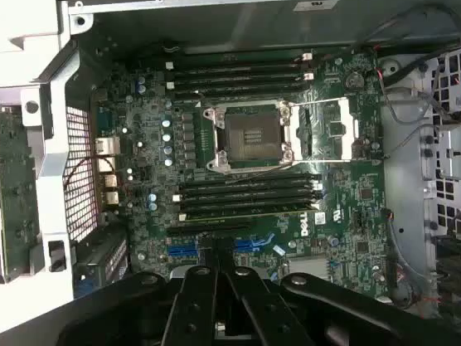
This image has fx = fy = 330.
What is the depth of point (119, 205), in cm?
34.8
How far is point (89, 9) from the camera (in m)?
0.200
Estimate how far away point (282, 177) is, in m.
0.351
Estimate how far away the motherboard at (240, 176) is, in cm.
35.7
